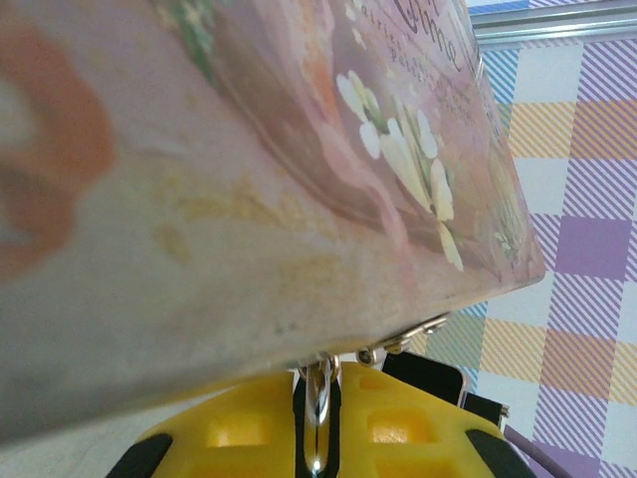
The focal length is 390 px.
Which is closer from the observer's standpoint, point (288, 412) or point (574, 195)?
point (288, 412)

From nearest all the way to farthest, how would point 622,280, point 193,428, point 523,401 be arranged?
point 193,428 → point 622,280 → point 523,401

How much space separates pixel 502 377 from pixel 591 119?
0.42 metres

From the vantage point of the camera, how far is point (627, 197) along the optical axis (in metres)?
0.56

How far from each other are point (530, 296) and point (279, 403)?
64.5 centimetres

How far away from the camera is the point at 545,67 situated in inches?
24.25

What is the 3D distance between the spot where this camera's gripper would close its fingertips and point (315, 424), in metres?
0.02

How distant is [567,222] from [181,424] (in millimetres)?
675

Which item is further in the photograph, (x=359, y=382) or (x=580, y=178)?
(x=580, y=178)

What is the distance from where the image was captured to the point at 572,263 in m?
0.59

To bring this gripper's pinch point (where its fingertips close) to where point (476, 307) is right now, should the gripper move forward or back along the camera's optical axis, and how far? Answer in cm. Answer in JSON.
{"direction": "forward", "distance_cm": 55.1}

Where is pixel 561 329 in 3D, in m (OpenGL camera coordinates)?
(0.381, -0.136, -0.592)

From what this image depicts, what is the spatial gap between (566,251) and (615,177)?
126 millimetres

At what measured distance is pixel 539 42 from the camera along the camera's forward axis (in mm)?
614

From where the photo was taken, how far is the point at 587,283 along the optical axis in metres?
0.58

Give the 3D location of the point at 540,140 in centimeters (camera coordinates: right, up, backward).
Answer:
(36.2, 15.8, -61.5)

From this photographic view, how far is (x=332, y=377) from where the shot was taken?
76 mm

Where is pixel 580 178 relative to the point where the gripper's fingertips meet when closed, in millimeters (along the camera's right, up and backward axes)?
(408, 129, -498)

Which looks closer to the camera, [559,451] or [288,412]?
[288,412]

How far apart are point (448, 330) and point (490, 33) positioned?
1.621 feet

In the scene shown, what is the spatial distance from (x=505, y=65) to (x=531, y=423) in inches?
22.74

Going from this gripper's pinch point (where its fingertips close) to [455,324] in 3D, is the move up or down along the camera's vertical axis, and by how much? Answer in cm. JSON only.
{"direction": "down", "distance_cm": 10.6}

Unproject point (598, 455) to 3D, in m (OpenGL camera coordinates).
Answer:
(0.419, -0.315, -0.567)

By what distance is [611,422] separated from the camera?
562mm

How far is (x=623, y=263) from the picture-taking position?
1.849 feet

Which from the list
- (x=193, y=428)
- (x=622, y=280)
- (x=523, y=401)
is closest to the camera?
(x=193, y=428)

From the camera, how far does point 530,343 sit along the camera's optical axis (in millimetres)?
609
